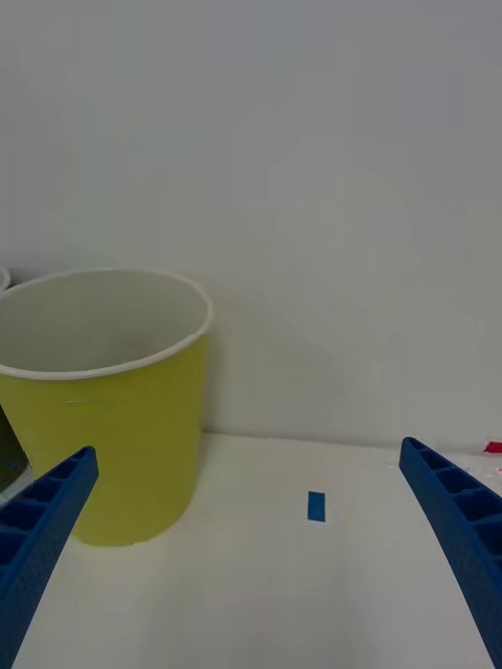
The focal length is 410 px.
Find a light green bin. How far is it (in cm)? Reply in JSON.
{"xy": [127, 451], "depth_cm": 33.7}
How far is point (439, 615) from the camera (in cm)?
36.4
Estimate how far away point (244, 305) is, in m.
0.465
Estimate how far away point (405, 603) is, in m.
0.371
